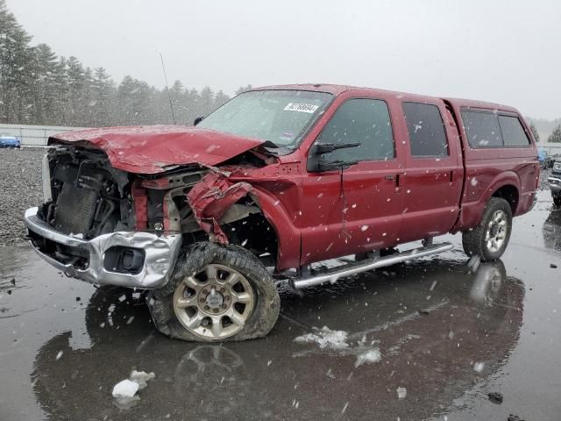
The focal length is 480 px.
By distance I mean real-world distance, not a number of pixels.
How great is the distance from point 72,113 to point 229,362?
56.9 meters

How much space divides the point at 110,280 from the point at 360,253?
107 inches

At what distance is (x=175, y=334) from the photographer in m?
3.72

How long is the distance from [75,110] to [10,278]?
55266 millimetres

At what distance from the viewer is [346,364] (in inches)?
138

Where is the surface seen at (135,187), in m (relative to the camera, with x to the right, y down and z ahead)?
(-1.02, -0.16, 3.39)

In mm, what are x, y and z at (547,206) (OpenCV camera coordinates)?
(6689, -99, 12133)

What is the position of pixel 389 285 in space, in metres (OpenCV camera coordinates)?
(1.24, 0.85, 5.49)

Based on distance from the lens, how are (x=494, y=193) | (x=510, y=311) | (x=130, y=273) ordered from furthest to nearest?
(x=494, y=193), (x=510, y=311), (x=130, y=273)

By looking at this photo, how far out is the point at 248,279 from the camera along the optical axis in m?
3.74

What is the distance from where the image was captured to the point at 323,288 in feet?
17.3

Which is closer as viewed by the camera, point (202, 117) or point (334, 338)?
point (334, 338)

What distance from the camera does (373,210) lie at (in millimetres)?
4570

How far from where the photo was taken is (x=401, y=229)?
494cm

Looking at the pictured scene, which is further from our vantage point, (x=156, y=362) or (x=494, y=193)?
(x=494, y=193)

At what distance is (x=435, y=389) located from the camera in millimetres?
3238

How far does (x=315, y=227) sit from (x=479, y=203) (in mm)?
2884

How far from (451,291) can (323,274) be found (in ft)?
6.31

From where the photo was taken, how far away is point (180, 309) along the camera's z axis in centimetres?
369

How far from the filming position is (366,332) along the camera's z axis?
4.11m

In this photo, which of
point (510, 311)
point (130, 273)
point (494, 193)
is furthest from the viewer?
point (494, 193)

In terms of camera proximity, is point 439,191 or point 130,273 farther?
point 439,191

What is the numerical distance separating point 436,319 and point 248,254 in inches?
77.2
